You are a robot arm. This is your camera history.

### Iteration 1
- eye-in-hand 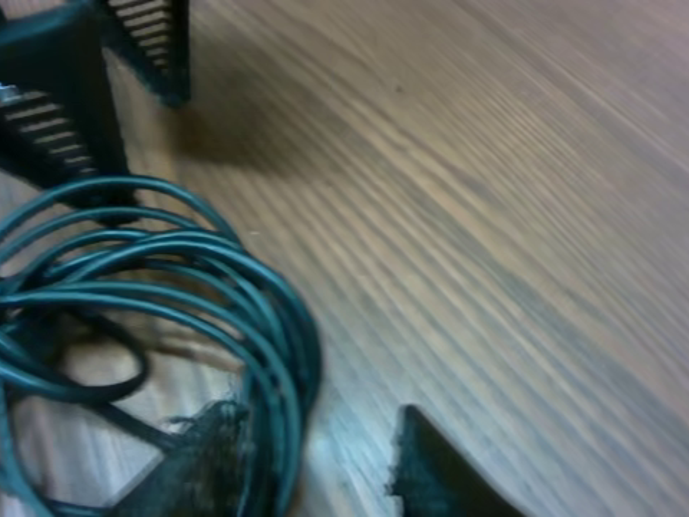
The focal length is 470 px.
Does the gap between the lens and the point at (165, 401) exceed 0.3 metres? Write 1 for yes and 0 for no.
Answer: 0

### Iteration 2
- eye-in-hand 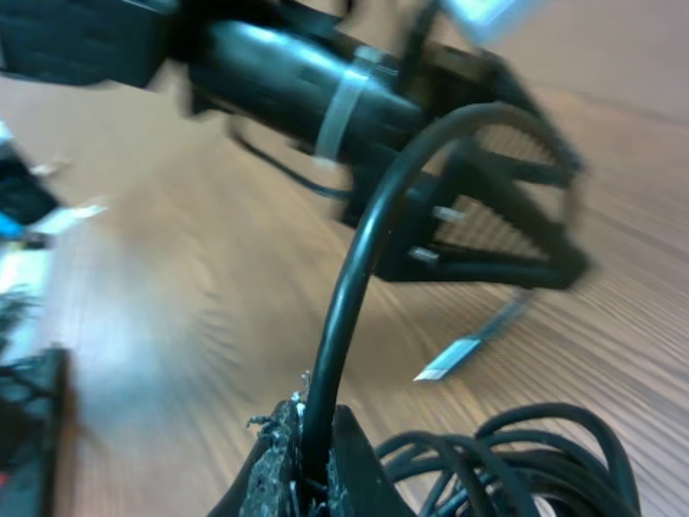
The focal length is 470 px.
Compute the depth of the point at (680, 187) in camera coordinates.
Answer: That's 0.457 metres.
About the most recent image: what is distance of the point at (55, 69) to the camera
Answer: I'd say 0.197 metres.

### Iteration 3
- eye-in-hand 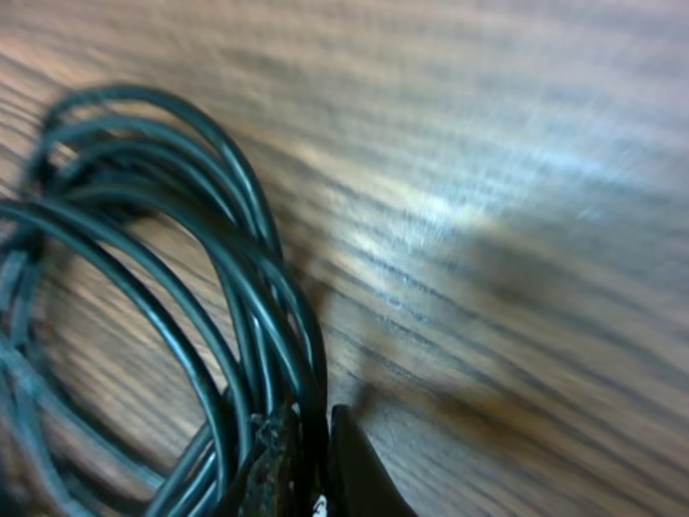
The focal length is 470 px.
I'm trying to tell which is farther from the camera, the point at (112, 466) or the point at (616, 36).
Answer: the point at (112, 466)
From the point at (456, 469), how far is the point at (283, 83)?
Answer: I'd say 0.113 metres.
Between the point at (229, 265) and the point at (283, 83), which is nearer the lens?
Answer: The point at (229, 265) is closest.

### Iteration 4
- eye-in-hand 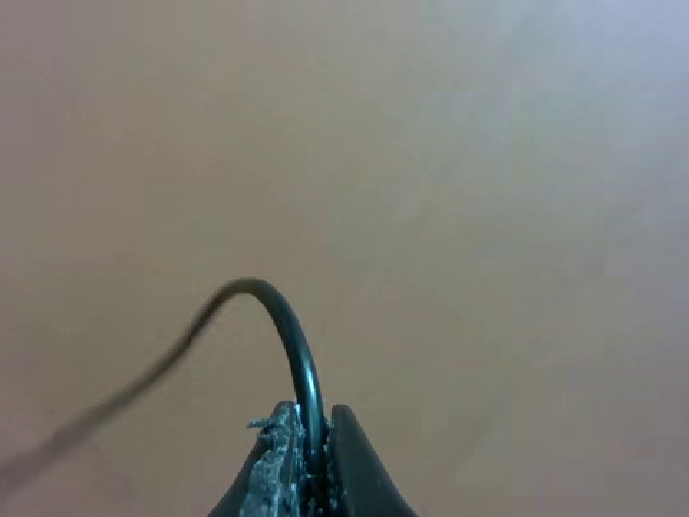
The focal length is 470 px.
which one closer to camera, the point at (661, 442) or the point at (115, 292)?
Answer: The point at (661, 442), I think.
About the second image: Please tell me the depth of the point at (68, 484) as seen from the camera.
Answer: Somewhere near 0.420 metres.
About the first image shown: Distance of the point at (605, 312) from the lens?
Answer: About 0.195 metres.

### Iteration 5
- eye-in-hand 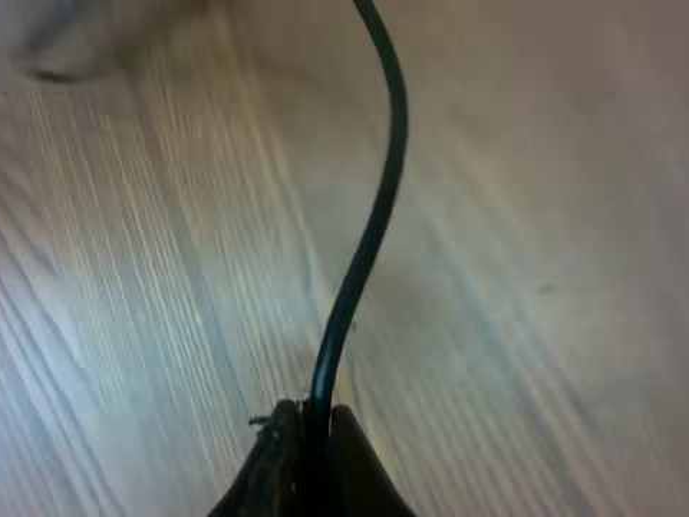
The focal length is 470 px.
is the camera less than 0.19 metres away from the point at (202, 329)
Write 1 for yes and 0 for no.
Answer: 0
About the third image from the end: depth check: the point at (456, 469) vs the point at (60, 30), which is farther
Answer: I'd go with the point at (60, 30).
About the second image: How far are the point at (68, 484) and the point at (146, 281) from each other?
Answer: Straight line: 0.285 metres.

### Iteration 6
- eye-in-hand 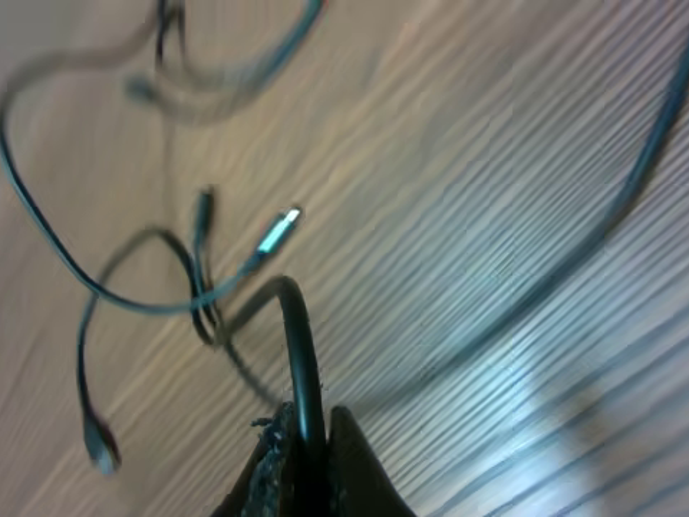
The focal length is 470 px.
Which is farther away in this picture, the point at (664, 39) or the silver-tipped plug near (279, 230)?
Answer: That's the silver-tipped plug near (279, 230).
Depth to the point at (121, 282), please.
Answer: Somewhere near 0.330 metres.
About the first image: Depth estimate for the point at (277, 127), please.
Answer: Its depth is about 0.235 metres.
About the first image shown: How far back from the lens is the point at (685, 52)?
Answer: Roughly 0.288 metres.
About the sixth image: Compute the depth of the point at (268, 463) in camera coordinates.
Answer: That's 0.067 metres.
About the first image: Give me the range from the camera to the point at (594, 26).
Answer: The depth is 0.297 metres.
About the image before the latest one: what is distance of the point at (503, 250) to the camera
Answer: 0.280 metres.
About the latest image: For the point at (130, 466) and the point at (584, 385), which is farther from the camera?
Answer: Looks like the point at (130, 466).
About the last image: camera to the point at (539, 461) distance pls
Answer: 0.161 metres.
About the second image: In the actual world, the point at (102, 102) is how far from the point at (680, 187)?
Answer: roughly 0.881 metres
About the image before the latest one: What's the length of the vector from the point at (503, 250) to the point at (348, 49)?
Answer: Estimated: 0.156 metres.
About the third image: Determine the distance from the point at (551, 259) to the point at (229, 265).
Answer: Roughly 0.075 metres.
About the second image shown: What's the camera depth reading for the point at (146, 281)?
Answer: Close to 0.641 metres.
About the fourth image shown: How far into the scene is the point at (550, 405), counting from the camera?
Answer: Roughly 0.366 metres.
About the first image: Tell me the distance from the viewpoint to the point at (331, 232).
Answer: It's about 0.206 metres away.
